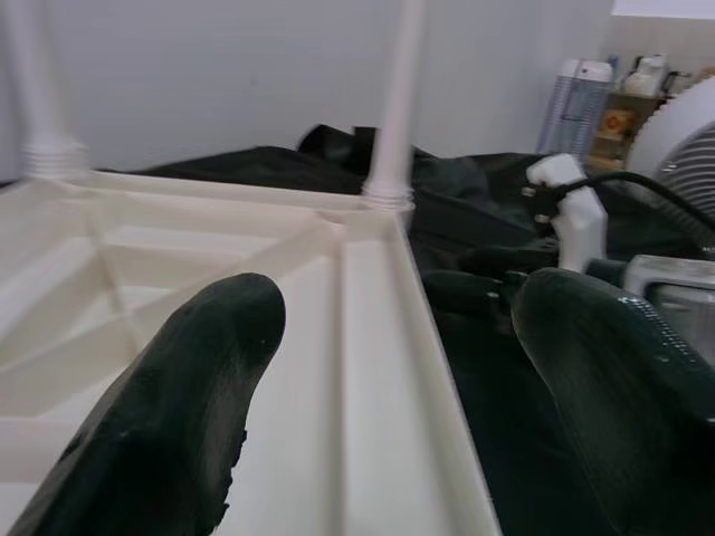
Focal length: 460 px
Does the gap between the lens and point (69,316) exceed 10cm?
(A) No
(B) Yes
(B)
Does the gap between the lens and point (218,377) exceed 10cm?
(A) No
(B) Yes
(A)
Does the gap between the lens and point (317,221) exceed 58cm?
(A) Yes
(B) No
(B)
